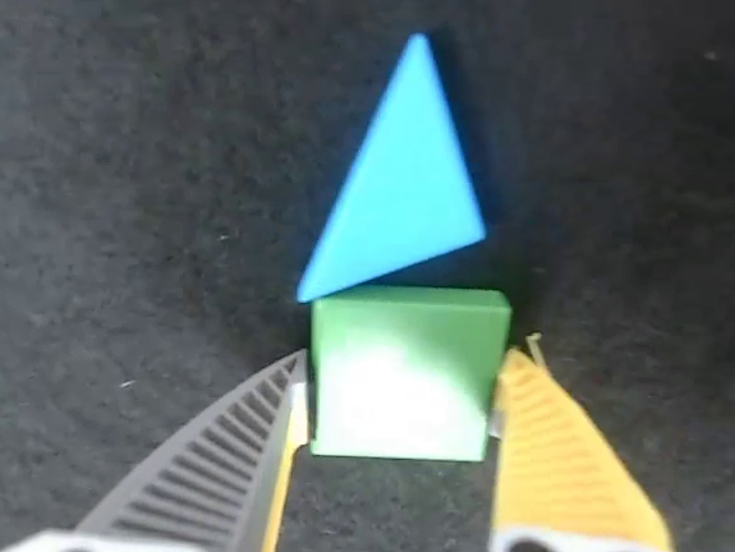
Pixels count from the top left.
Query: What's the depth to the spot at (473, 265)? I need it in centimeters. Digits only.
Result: 10.9
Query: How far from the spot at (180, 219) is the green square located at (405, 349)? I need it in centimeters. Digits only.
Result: 4.8
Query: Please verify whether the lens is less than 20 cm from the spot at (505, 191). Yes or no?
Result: Yes.
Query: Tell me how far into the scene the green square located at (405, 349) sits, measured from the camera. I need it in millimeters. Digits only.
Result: 111
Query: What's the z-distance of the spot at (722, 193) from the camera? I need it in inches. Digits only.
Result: 4.0
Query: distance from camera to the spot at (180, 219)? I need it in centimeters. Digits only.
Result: 10.3
